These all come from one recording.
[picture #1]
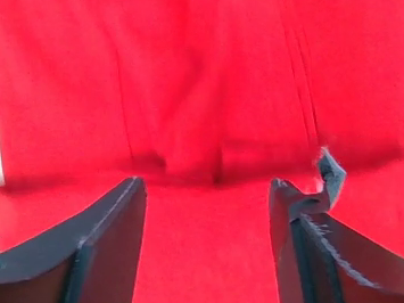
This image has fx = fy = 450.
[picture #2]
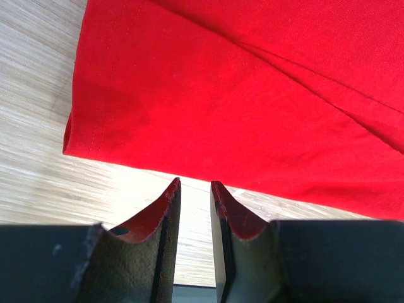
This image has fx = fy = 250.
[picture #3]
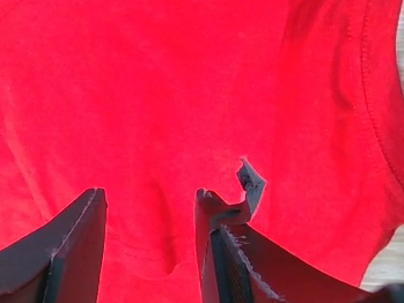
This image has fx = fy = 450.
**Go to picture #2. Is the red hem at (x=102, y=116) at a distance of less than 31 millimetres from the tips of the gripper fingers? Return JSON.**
{"answer": false}

